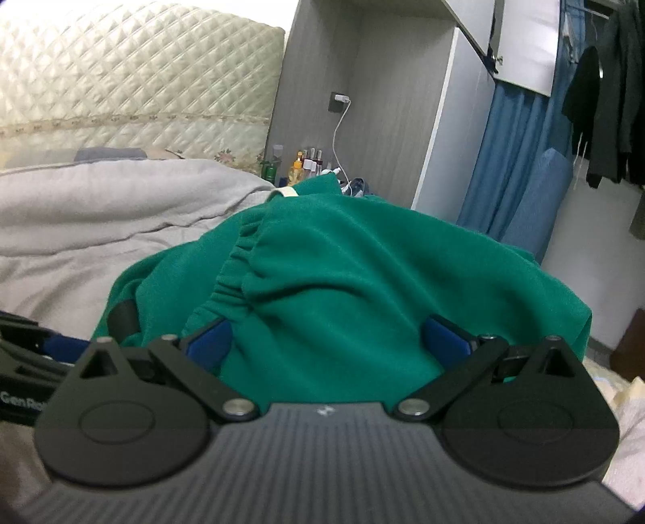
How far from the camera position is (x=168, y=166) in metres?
0.508

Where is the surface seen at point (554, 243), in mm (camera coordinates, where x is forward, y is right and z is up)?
(1585, 1563, 70)

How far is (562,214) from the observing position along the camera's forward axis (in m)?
1.500

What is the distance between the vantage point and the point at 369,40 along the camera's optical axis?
1.137 meters

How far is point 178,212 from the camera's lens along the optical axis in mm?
473

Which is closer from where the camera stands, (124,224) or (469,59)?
(124,224)

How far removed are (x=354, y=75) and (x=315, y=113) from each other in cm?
29.8

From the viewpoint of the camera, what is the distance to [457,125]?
1262 mm

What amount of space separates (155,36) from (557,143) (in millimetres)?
2052

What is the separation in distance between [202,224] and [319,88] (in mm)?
973

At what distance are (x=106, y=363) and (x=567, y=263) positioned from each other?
2.273 meters

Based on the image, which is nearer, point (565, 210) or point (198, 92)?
point (198, 92)

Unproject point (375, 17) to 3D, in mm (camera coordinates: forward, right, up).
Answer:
(1070, 237, 1132)

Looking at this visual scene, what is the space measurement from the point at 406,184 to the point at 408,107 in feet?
1.131

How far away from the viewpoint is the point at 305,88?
1.110 m

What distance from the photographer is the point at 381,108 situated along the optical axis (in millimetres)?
1208

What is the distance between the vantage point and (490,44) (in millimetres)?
1318

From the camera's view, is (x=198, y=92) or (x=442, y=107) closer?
(x=198, y=92)

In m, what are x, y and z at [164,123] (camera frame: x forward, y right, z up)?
(0.724, -0.477, 0.386)

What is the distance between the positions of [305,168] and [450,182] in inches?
32.31

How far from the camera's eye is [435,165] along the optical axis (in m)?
1.233

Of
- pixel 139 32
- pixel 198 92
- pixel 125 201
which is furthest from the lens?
pixel 198 92

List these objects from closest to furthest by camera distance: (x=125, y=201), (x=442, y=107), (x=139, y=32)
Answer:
(x=125, y=201) → (x=139, y=32) → (x=442, y=107)
